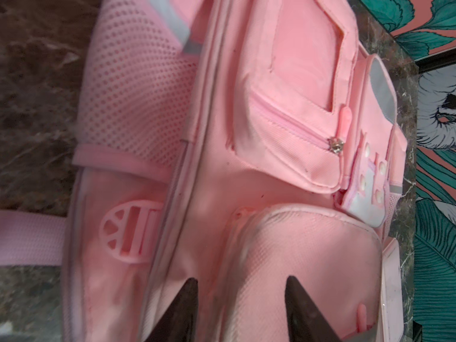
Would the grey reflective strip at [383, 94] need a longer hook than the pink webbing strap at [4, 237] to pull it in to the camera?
yes
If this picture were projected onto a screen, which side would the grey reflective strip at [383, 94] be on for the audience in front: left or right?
right
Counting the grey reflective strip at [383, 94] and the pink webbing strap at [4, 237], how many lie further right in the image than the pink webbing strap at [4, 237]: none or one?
one
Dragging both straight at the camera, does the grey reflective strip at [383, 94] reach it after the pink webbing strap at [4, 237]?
yes
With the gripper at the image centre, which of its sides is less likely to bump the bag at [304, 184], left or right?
left
